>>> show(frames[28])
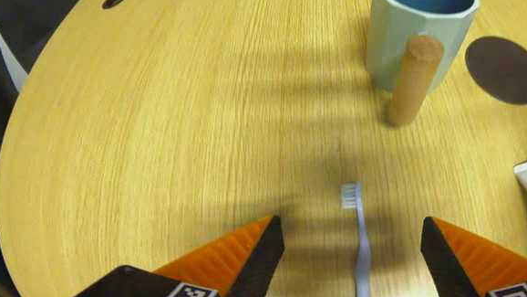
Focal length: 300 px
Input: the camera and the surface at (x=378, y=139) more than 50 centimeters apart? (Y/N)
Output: N.
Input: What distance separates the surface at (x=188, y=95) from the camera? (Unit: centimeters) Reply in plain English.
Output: Roughly 26.3 centimeters from the viewpoint.
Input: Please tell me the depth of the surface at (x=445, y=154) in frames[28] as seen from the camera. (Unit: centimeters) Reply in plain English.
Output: 18.7 centimeters.
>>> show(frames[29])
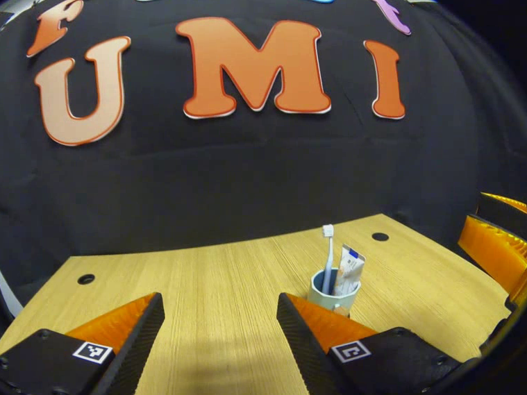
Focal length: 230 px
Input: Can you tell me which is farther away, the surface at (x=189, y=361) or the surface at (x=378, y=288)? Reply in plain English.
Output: The more distant is the surface at (x=378, y=288).
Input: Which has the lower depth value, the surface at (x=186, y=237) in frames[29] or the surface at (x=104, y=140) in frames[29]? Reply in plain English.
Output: The surface at (x=104, y=140) in frames[29].
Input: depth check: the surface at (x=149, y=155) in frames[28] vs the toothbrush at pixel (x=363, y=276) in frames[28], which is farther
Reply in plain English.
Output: The surface at (x=149, y=155) in frames[28] is further away.
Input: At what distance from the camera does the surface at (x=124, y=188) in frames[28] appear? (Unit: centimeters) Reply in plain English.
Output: About 23.8 centimeters.
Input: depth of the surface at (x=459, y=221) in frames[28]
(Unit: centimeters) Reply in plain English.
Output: About 16.6 centimeters.
